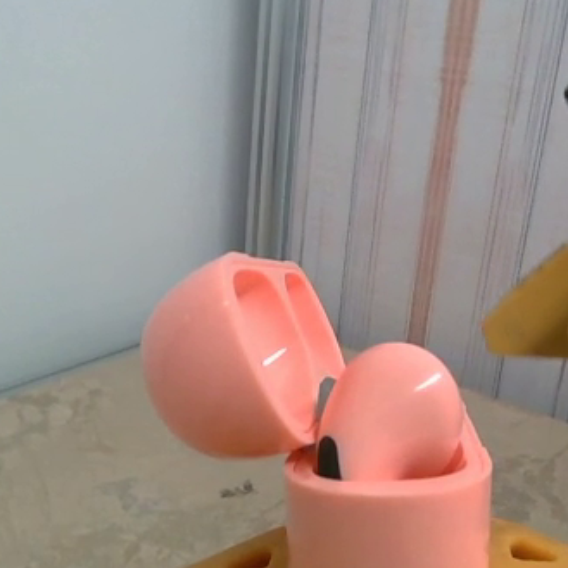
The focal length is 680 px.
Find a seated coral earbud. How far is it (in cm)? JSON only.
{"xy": [394, 411], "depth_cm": 6.7}
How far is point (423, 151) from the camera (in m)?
0.823
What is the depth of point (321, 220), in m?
0.918
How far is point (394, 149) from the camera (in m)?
0.841
